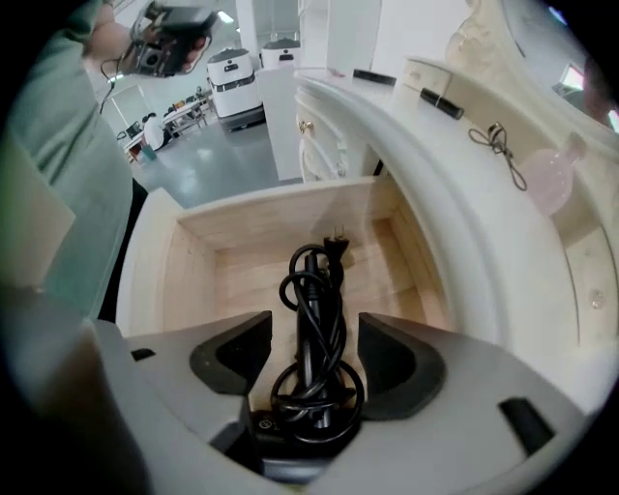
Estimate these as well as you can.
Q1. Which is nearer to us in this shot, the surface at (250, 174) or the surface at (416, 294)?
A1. The surface at (416, 294) is nearer the lens.

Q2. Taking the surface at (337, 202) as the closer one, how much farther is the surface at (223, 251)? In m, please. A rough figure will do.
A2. Roughly 0.03 meters farther from the camera.

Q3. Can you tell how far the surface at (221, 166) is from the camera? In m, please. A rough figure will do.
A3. 1.26 meters.

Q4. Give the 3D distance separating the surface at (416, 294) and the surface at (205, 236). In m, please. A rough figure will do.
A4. Close to 0.26 meters.

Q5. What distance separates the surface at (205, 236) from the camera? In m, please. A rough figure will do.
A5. I'd say 0.15 meters.

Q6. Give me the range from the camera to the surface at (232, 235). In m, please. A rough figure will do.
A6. Its depth is about 0.16 meters.

